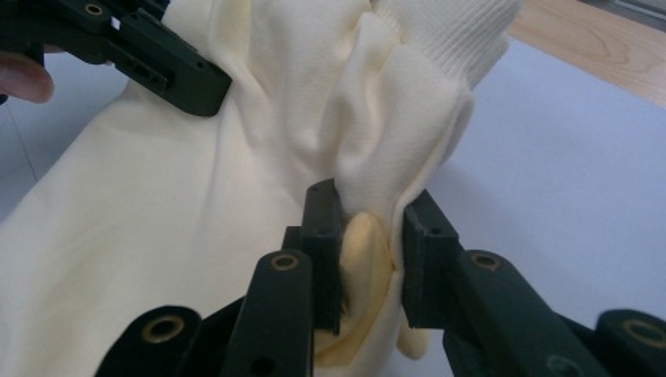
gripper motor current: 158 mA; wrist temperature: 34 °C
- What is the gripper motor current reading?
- 158 mA
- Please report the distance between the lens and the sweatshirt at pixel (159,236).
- ~14.1 cm.
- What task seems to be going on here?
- Someone seems to be handling or folding a piece of cloth with hand-held grippers.
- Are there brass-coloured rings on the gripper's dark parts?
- Yes, there are.
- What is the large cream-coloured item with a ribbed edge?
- It is a piece of soft fabric that looks like a garment, probably a sweatshirt.
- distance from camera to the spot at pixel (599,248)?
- ~15.6 cm.
